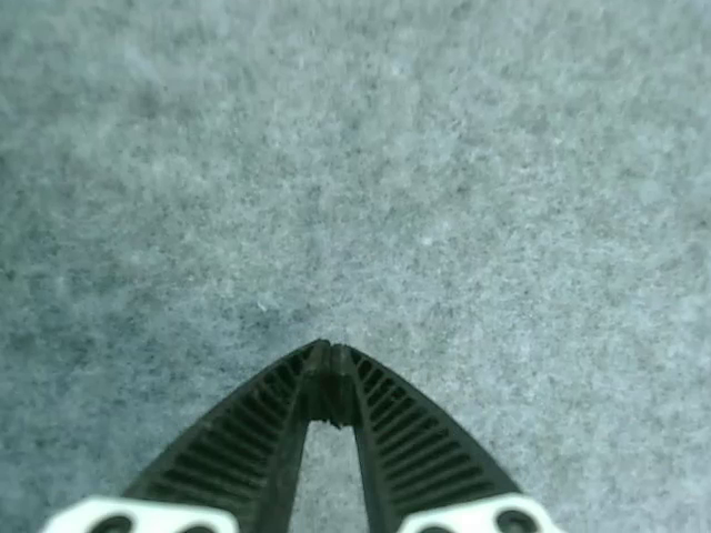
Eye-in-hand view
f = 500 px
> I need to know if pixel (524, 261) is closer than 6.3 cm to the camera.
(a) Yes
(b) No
b
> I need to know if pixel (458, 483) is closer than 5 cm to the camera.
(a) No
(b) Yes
a
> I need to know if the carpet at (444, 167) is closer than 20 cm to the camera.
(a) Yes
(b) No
a
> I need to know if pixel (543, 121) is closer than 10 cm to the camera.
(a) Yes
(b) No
b
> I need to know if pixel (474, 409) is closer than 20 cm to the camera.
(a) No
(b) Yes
b
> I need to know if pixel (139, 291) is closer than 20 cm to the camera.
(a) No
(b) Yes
b
